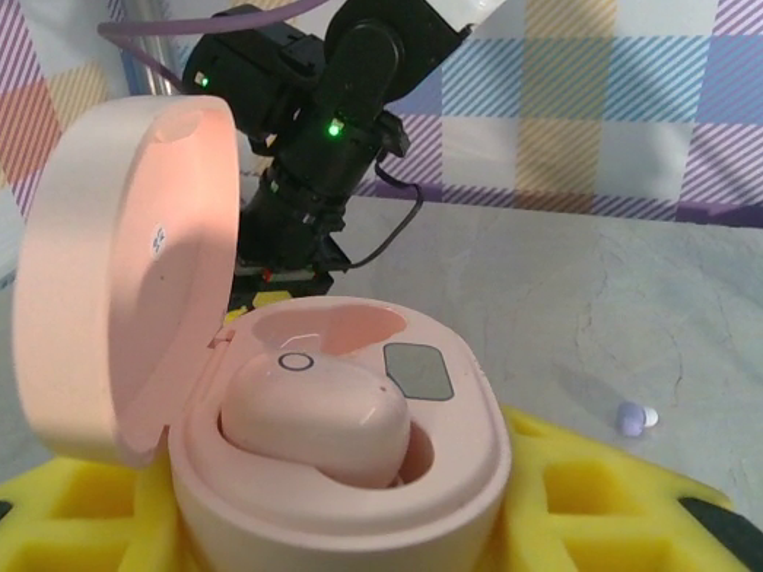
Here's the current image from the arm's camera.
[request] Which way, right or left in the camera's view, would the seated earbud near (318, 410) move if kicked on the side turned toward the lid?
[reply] Right.
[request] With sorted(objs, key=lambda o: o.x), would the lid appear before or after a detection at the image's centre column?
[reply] Before.
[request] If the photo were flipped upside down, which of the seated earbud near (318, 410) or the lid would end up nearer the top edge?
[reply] The seated earbud.
